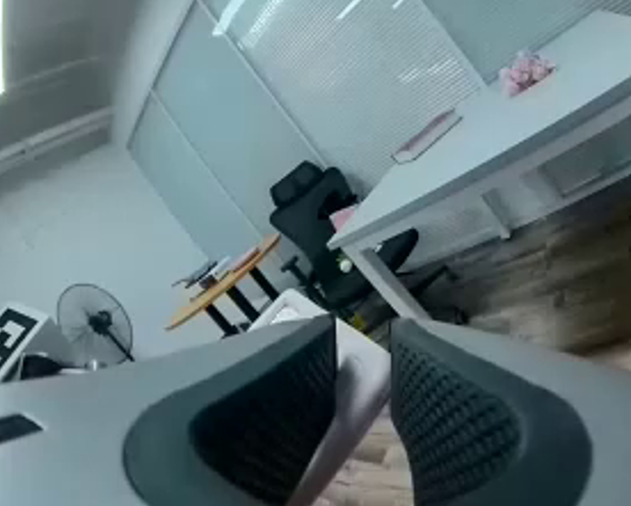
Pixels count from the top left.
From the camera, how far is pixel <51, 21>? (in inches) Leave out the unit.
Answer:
90.2
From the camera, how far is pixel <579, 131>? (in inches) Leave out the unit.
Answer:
20.3
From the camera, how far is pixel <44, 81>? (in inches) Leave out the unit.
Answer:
110.7
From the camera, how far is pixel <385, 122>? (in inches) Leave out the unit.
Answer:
71.4
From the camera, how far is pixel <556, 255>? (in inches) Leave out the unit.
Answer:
54.0
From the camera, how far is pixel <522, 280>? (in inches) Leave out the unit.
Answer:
57.0
